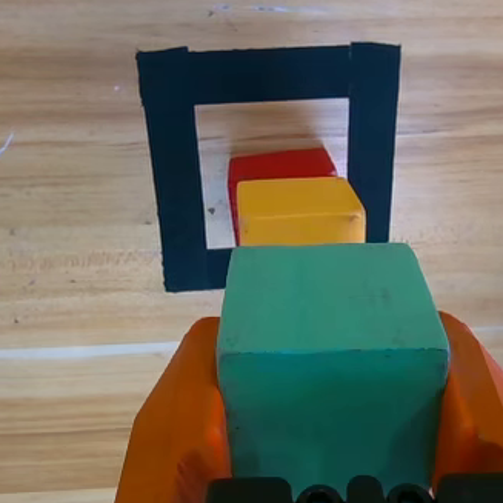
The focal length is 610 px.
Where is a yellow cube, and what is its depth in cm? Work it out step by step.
Position in the image: (285, 209)
Edges: (239, 212), (364, 209)
Size in pixels = √((364 − 239)² + (212 − 209)²) = 125 px
Real size ≈ 3.8 cm
Depth = focal length × real size / size in pixels = 610 × 3.8 / 125 = 18.5 cm
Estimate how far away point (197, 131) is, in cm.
24.6
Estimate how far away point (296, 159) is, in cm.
24.3
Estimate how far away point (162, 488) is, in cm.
9.2
